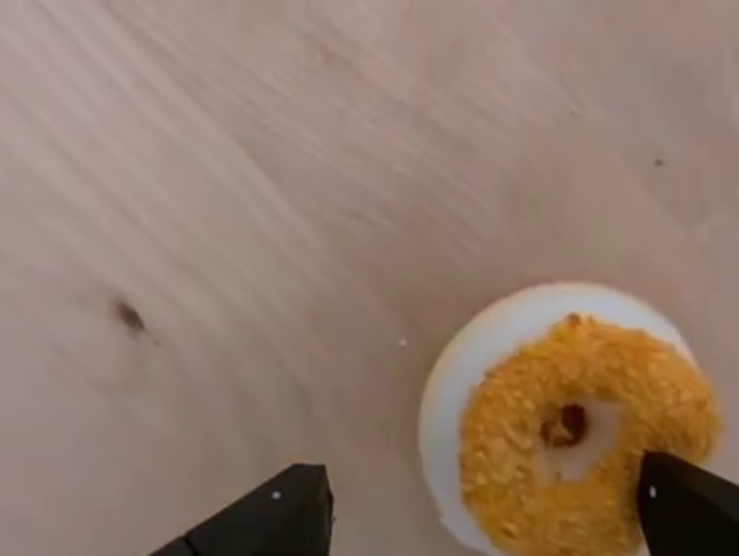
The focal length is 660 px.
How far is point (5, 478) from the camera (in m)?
0.119
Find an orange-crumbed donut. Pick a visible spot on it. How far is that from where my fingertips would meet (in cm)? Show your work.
Where the fingertips would meet: at (488, 478), depth: about 10.9 cm
Orange-crumbed donut: at (554, 518), depth: about 10.2 cm
Forward = object depth - fingertip depth = 10.2 - 10.9 = -0.7 cm
Right of the fingertips: about 1.0 cm
Down from the fingertips: about 0.5 cm
Straight-line distance = sqrt(forward^2 + right^2 + down^2) = sqrt((-0.7)^2 + 1.0^2 + 0.5^2) = 1.3 cm
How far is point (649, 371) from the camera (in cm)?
9.8
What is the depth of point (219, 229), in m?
0.112
